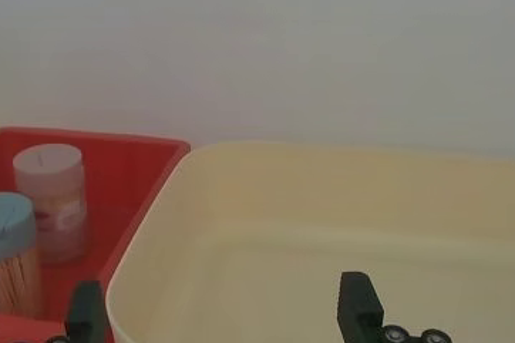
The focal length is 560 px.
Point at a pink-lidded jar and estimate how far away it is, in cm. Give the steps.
Position in the image: (47, 170)
Opposite edges: (45, 144), (62, 261)
Span in the image = sqrt((62 - 45)^2 + (261 - 144)^2) = 118 px
True span ≈ 8.9 cm
Depth = focal length * true span / span in the image = 560 * 8.9 / 118 = 42.2 cm
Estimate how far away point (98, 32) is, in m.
0.53
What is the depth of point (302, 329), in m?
0.37
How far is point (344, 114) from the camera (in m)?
0.52
